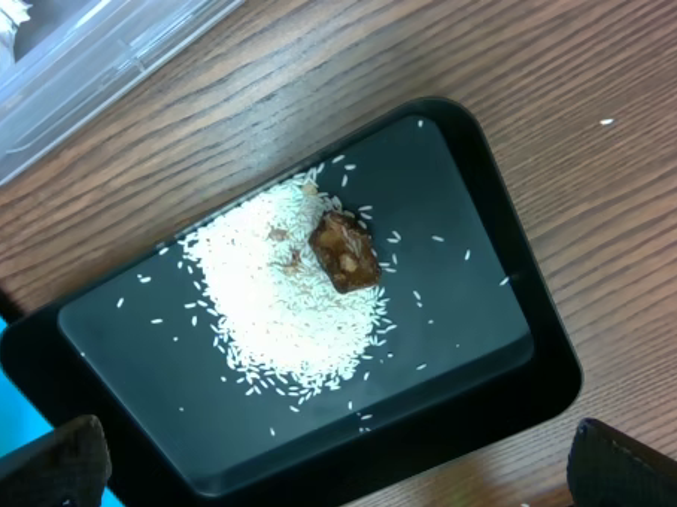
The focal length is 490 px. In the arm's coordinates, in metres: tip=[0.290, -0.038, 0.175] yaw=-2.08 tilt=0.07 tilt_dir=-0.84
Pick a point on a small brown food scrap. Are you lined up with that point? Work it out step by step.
Small brown food scrap: pixel (342, 245)
Spot straight below the gripper: (330, 220)
Error right in the image ≈ 0.005 m
Error up in the image ≈ -0.012 m
Image right, in the arm's axes = (cos(yaw), sin(yaw)) = (cos(-2.08), sin(-2.08)) = (-0.487, -0.873)
Image up, in the arm's axes = (-sin(yaw), cos(yaw)) = (0.873, -0.487)
Move = error right × image right + error up × image up = 0.005 × (-0.487, -0.873) + (-0.012) × (0.873, -0.487) = (-0.013, 0.001) m
New position = tip + move = (0.290, -0.038) + (-0.013, 0.001) = (0.277, -0.037) m
Distance to move = √((-0.013)² + 0.001²) = 0.013 m
Lined up (within 0.02 m)? 0.013 < 0.02, so yes
